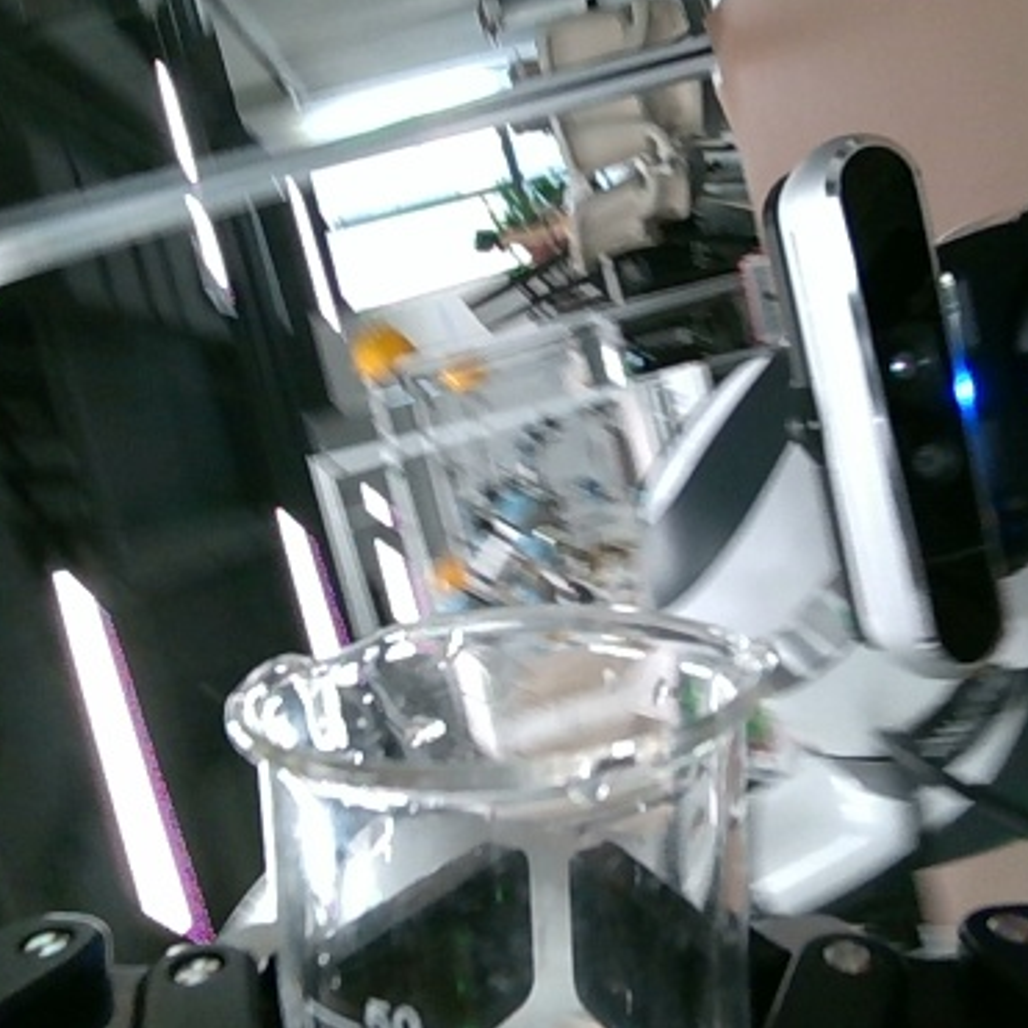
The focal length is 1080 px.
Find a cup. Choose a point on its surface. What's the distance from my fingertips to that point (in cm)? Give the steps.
Where the fingertips would meet: at (559, 852), depth ~ 16.4 cm
Cup: at (502, 791), depth ~ 9.4 cm
Ahead = object depth - fingertip depth = 9.4 - 16.4 = -7.0 cm
Right of the fingertips ~ 0.0 cm
Down from the fingertips ~ -3.1 cm
Straight-line distance = sqrt(ahead**2 + right**2 + down**2) = sqrt((-7.0)**2 + 0.0**2 + (-3.1)**2) = 7.7 cm
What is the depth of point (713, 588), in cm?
30.5
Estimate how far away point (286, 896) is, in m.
0.101
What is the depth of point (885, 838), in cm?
35.2
